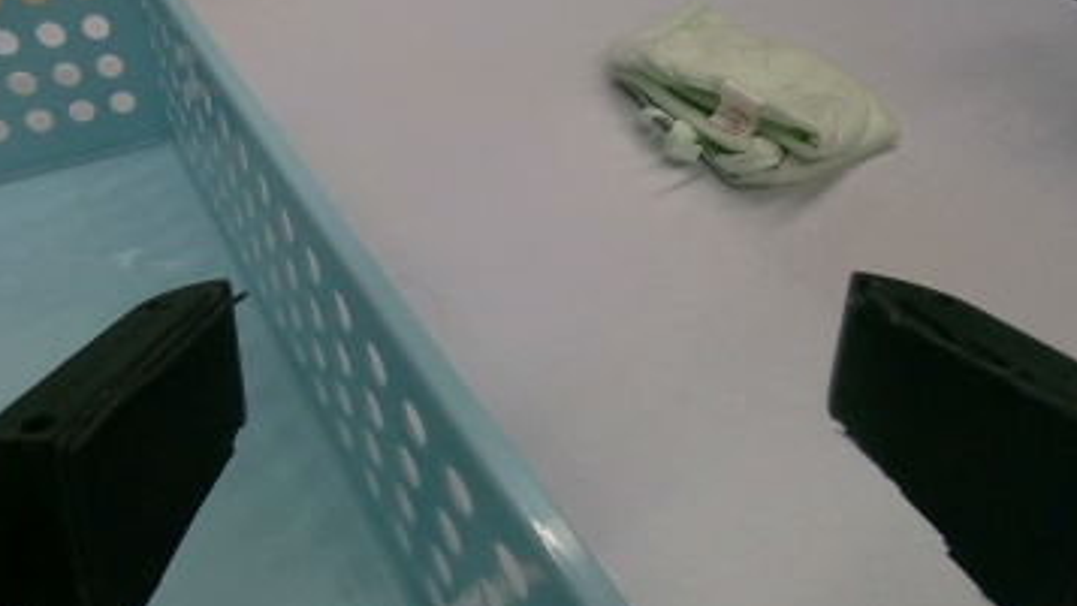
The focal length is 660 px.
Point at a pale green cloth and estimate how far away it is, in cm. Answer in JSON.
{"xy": [758, 107], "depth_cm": 28.3}
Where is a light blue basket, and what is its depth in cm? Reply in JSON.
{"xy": [88, 76], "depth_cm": 24.8}
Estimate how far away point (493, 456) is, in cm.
10.0
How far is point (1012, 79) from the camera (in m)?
0.37
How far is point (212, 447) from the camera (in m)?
0.08
